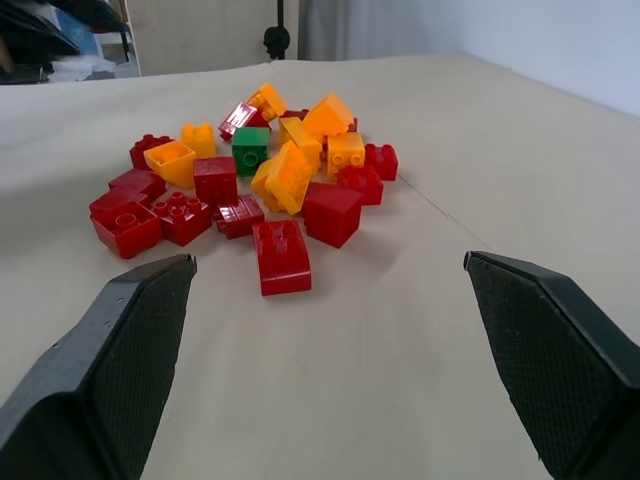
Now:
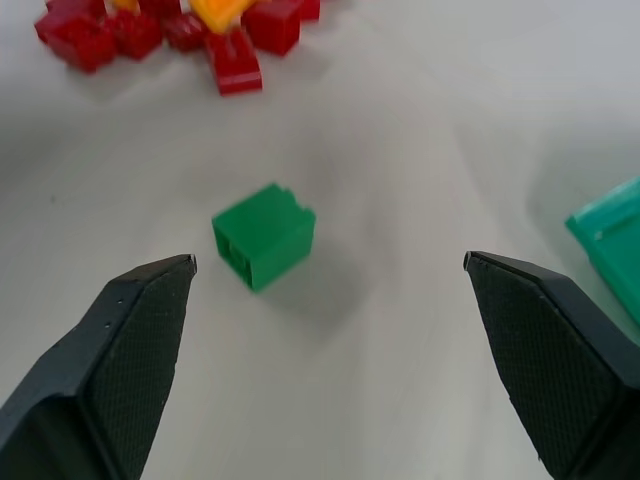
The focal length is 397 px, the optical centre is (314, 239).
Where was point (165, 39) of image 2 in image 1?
[214, 224]
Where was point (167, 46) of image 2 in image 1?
[215, 231]
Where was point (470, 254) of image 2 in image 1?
on the gripper
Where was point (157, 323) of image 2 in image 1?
on the gripper
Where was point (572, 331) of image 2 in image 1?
on the gripper
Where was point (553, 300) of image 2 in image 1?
on the gripper
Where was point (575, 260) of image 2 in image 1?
out of view
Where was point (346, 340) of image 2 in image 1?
out of view
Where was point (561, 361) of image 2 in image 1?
on the gripper
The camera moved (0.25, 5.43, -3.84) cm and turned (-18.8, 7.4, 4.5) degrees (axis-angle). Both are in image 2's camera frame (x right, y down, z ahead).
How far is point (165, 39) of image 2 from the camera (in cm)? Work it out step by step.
In image 1: (214, 224)
Lens distortion: small
Without the rotation = (214, 224) rotated by (18.8, -7.4, -4.5) degrees = (141, 94)
Shift in y = 94 - 39 = 55 px
Pixels from centre = 94 - 239 = -145 px
Depth = (focal length × move down - pixels from centre × move ahead) / shift = (397 × 5.43 - (-145) × (-3.84)) / 55 = (2155.71 - 556.8) / 55 = 1598.91 / 55 = 29.1 cm
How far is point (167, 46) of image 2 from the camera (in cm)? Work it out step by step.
In image 1: (215, 231)
Lens distortion: small
Without the rotation = (215, 231) rotated by (18.8, -7.4, -4.5) degrees = (144, 103)
Shift in y = 103 - 46 = 57 px
Pixels from centre = 103 - 239 = -136 px
Depth = (focal length × move down - pixels from centre × move ahead) / shift = (397 × 5.43 - (-136) × (-3.84)) / 57 = (2155.71 - 522.24) / 57 = 1633.47 / 57 = 28.7 cm
